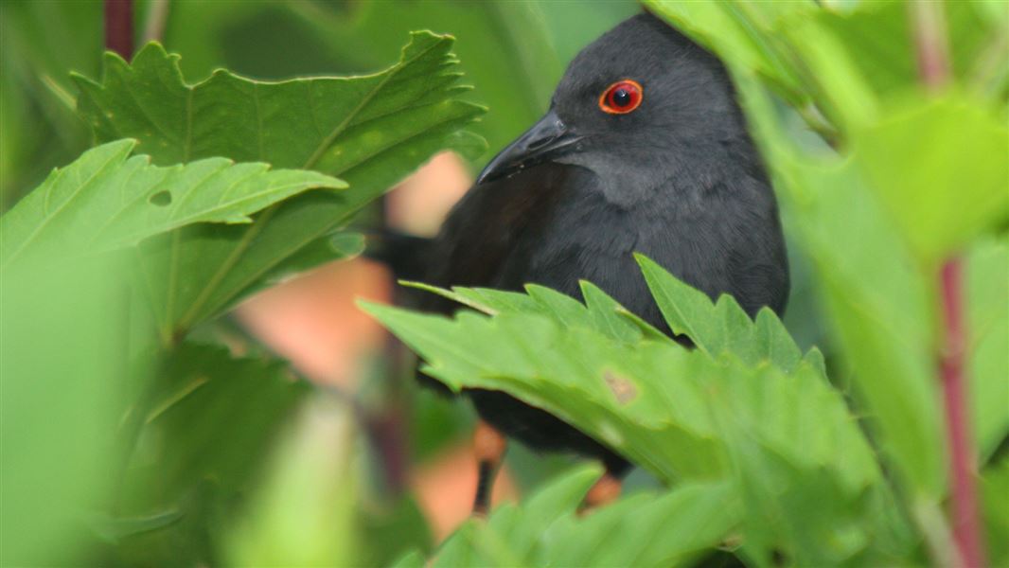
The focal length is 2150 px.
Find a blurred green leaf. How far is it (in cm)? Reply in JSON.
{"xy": [864, 296], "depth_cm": 42.1}
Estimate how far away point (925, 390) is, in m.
0.426
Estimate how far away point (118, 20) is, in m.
0.626
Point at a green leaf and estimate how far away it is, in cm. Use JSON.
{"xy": [682, 403], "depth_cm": 45.8}
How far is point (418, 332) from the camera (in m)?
0.452
